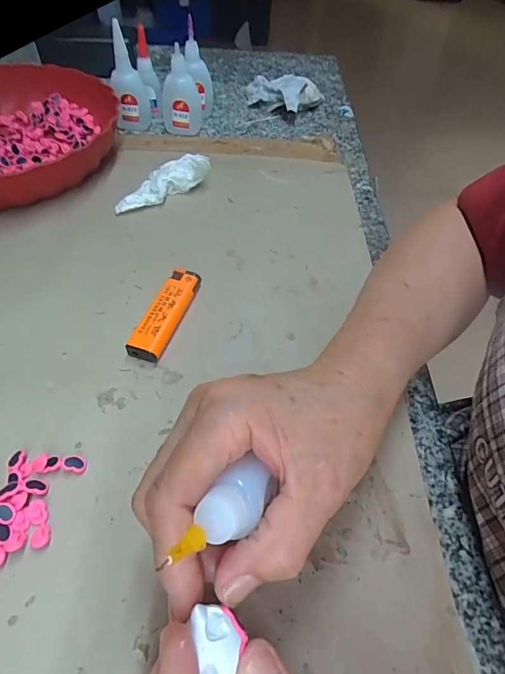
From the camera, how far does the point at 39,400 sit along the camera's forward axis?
262mm

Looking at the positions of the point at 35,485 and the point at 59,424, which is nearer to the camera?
the point at 35,485

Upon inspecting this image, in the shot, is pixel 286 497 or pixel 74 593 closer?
pixel 286 497

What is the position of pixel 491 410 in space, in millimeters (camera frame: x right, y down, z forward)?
(119, 36, 205)

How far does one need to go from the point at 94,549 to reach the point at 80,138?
1.426 feet

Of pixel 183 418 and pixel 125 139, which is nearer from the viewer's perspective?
pixel 183 418

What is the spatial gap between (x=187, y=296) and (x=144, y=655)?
21.1 cm

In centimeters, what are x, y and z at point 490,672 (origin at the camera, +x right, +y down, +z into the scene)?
(11.0, 15.4, 19.0)

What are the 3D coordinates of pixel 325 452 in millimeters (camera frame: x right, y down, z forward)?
(28, 45, 161)

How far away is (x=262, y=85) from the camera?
559 mm

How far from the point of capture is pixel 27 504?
0.705 feet

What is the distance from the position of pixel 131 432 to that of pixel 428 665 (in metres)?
0.188

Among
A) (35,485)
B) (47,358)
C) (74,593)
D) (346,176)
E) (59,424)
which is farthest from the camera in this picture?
(346,176)

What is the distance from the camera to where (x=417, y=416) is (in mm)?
273

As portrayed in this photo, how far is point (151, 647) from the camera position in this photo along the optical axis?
182mm

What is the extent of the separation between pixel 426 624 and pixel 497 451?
88mm

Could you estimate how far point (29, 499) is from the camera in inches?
8.51

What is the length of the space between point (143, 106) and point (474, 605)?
0.563m

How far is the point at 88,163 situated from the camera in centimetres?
39.0

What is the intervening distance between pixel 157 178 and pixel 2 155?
0.538ft

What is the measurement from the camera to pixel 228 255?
350 mm

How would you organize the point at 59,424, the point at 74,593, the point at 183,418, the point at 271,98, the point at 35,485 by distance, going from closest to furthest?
the point at 183,418 → the point at 74,593 → the point at 35,485 → the point at 59,424 → the point at 271,98

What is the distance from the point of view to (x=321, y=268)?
350mm
